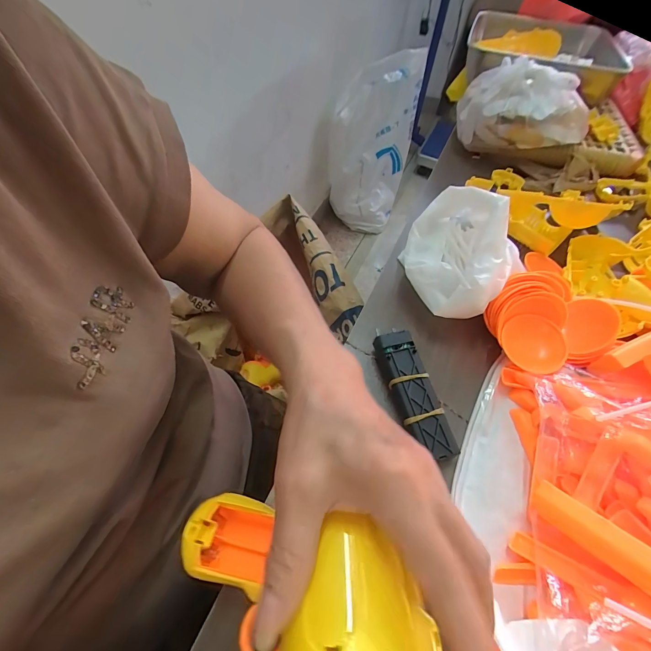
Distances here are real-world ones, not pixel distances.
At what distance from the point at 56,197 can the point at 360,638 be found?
22.7 centimetres

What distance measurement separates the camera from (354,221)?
141.1 centimetres

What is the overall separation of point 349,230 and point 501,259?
46.45 inches

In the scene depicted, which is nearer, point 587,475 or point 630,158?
point 587,475

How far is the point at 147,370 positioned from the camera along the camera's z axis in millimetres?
202

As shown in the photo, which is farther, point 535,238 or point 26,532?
point 535,238

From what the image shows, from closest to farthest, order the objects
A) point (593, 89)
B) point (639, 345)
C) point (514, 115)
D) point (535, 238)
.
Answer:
point (639, 345) < point (535, 238) < point (514, 115) < point (593, 89)

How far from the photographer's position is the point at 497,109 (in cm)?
46.2

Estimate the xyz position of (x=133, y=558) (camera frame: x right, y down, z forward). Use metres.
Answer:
(-0.129, 0.156, 0.230)

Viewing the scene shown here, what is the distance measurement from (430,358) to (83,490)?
27.2 centimetres

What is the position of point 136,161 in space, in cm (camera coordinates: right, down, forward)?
(-10.8, -9.4, 19.6)

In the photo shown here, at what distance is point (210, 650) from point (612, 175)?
69.1 cm

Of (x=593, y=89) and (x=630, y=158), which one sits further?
(x=593, y=89)

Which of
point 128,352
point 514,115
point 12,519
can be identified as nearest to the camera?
point 12,519

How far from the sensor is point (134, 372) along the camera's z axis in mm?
193

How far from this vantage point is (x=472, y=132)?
0.494 metres

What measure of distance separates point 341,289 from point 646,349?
374 millimetres

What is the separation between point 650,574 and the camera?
0.589 ft

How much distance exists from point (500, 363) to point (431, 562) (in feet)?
0.726

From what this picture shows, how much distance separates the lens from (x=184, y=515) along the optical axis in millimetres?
260

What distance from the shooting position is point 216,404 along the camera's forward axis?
13.16 inches

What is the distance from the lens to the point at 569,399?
10.44 inches

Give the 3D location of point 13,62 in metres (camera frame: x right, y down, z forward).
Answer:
(-0.125, -0.105, 0.137)
